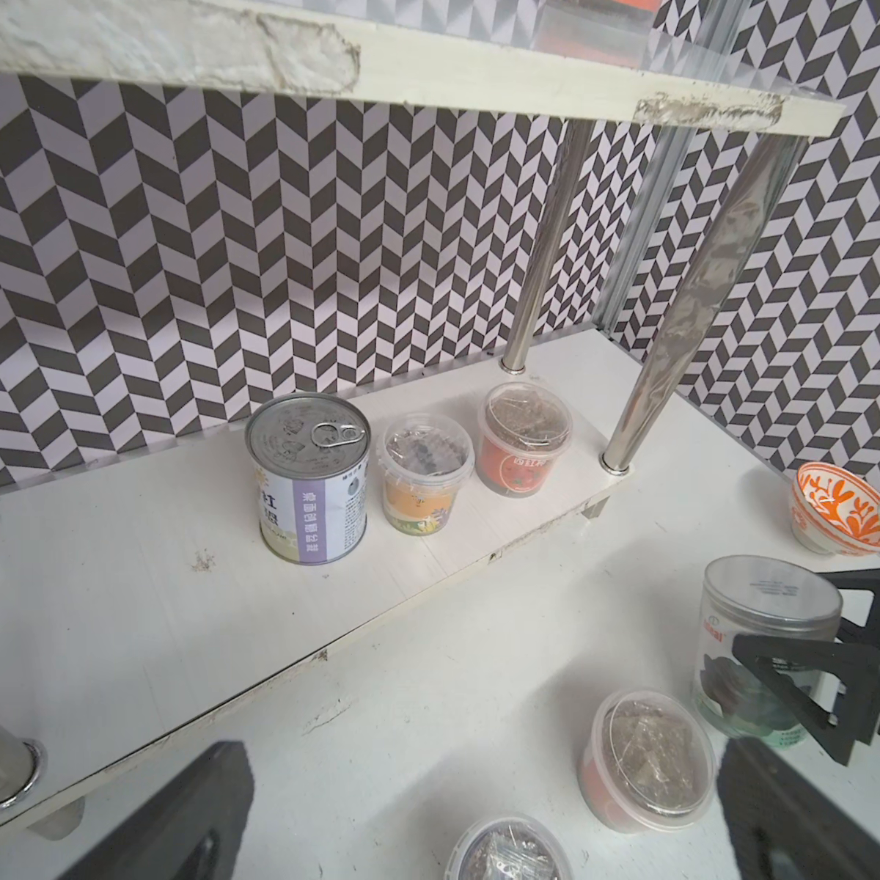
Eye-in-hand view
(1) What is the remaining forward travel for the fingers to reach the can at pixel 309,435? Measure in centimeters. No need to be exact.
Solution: 22 centimeters
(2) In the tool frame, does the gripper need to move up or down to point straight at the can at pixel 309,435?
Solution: down
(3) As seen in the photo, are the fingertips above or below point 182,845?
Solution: above
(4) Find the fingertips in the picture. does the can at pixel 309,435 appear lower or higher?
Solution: higher
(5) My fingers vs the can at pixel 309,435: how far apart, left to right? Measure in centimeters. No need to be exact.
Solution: 9 centimeters to the left
